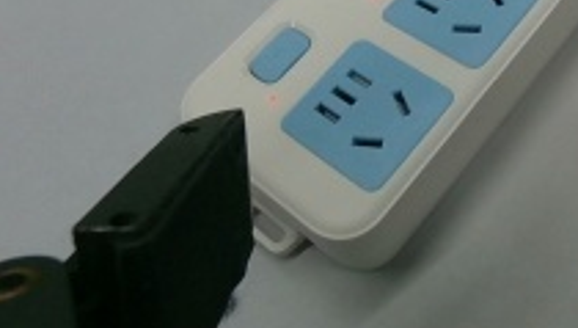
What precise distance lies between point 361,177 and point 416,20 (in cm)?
4.9

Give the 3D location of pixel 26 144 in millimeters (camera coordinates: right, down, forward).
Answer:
(-87, -7, 223)

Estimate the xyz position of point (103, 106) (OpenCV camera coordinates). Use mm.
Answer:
(-63, -21, 221)

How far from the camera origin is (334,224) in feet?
0.484

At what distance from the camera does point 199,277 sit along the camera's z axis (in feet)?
0.274

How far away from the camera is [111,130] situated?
215 mm

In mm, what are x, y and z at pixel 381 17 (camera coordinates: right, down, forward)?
(26, -42, 167)

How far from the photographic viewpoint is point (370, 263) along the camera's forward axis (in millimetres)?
158

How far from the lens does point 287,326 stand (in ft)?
0.552

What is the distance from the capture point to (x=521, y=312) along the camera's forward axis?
5.92 inches

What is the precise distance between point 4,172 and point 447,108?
0.496ft

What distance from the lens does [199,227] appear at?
0.273 feet

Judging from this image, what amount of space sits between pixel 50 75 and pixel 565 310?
0.192 m

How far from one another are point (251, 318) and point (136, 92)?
93 millimetres

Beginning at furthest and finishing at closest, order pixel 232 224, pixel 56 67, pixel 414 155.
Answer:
pixel 56 67, pixel 414 155, pixel 232 224

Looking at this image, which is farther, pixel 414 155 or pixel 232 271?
pixel 414 155

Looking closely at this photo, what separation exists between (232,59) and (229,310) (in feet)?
0.229

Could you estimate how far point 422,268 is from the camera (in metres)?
0.163

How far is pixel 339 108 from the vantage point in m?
0.158

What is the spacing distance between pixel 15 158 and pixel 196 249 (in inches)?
6.30

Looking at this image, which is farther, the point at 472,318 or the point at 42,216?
the point at 42,216

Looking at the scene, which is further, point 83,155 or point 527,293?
point 83,155

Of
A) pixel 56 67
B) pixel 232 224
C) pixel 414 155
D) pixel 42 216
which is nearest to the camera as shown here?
pixel 232 224
